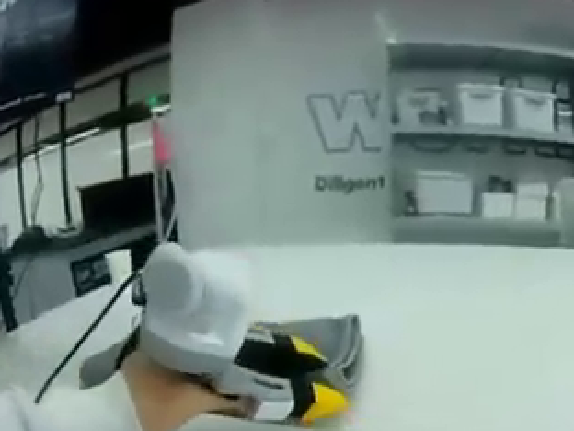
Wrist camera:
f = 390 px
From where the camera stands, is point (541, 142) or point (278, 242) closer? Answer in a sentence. Point (541, 142) is nearer the lens.
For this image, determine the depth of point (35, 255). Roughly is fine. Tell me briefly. About 219 cm from the camera.
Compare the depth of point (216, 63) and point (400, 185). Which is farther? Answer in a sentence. Point (216, 63) is the more distant one.
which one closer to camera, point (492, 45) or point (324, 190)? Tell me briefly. Point (492, 45).
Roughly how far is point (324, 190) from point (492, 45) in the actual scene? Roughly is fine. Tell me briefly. Approximately 160 cm.
